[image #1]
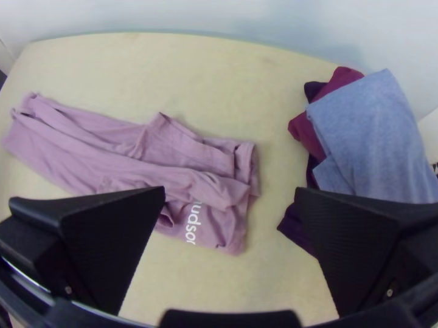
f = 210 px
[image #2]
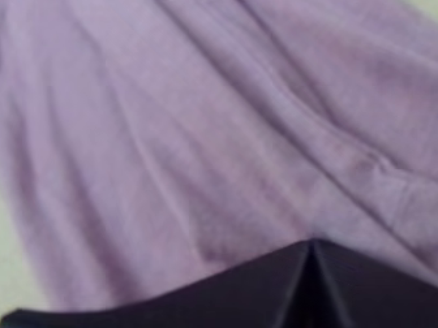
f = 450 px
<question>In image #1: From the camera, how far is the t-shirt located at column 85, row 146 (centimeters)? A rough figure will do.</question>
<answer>30 centimetres.</answer>
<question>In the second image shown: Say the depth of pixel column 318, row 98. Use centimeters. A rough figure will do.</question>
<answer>12 centimetres.</answer>
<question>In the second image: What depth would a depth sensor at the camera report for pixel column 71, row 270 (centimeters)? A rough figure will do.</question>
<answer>13 centimetres.</answer>
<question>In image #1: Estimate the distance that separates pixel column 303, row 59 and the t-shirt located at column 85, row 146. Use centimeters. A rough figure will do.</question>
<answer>42 centimetres.</answer>
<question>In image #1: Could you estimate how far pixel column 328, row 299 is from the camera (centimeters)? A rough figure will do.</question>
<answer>23 centimetres.</answer>
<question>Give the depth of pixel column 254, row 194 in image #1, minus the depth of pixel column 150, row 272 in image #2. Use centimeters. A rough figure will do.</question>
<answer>15 centimetres.</answer>
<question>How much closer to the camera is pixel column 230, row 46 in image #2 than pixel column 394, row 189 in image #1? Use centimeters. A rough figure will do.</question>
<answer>5 centimetres.</answer>
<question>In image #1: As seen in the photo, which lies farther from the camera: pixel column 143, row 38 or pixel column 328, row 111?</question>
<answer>Pixel column 143, row 38.</answer>
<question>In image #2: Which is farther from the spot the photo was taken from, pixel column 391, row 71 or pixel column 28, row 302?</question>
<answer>Pixel column 28, row 302.</answer>
